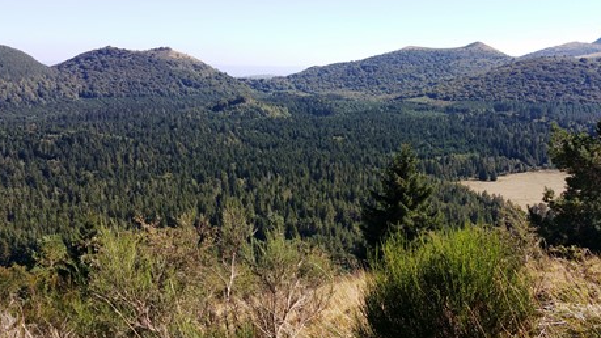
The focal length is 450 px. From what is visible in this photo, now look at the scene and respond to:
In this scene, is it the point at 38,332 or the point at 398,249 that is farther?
the point at 38,332

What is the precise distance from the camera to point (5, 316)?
521 centimetres

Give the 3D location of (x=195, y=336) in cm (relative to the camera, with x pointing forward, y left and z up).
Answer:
(424, 95, -154)

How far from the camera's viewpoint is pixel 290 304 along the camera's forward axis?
457 cm

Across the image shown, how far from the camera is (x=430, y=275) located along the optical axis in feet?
9.76

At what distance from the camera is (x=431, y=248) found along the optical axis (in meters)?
3.19

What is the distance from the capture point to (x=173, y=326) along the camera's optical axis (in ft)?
15.5

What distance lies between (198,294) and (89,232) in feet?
96.8

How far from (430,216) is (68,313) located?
70.2ft

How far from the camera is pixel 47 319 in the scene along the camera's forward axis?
8.71 m

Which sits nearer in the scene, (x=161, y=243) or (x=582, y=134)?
(x=161, y=243)

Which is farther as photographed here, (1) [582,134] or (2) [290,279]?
(1) [582,134]

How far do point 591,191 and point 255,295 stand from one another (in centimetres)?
1294

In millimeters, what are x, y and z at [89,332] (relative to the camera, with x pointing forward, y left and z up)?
(6475, 2876, -2245)

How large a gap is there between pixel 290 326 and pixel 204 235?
29.4 feet

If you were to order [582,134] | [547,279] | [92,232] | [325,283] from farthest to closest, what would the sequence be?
[92,232]
[582,134]
[325,283]
[547,279]

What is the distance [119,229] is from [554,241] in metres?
16.3

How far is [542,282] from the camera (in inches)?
146

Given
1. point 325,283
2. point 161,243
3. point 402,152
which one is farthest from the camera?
point 402,152

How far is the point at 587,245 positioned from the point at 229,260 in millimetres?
11529

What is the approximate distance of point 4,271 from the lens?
3727 centimetres

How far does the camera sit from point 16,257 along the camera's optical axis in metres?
81.5

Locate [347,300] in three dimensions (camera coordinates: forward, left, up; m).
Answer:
(6.38, -0.68, -1.88)
